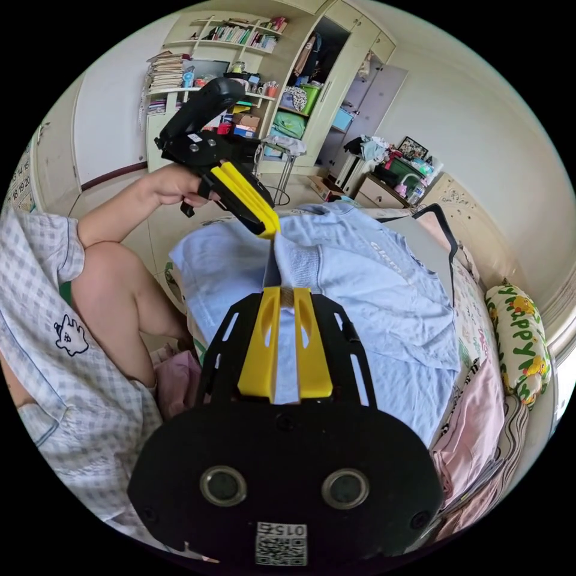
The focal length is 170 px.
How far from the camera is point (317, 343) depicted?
76mm

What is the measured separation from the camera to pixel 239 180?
149 millimetres

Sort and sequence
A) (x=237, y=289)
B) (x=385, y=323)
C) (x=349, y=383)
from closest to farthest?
(x=349, y=383), (x=237, y=289), (x=385, y=323)

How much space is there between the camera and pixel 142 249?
75.2cm

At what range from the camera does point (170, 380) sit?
35.2 cm

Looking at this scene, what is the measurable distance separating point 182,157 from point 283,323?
0.225 m

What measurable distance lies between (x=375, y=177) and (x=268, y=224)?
1936mm

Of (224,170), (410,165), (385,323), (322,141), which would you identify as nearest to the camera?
(224,170)

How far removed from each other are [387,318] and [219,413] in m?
0.327

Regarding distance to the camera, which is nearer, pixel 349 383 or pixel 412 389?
pixel 349 383

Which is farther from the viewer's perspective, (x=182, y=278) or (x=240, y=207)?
(x=182, y=278)

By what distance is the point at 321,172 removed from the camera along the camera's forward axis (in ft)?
7.281

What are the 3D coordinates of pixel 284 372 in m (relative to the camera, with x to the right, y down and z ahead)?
(-0.003, 0.099, 0.188)

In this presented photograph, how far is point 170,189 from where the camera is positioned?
13.9cm

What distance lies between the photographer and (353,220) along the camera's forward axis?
0.497m

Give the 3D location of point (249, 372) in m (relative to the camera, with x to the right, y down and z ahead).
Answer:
(-0.016, 0.034, 0.064)

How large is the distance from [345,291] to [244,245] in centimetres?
18.4

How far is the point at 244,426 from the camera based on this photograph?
0.137 feet

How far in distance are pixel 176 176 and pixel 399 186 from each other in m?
1.984

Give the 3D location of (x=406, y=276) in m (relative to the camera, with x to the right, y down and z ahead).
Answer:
(0.342, -0.038, 0.412)

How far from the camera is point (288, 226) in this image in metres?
0.336

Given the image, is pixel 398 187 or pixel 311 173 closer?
pixel 398 187

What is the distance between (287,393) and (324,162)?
301.2cm
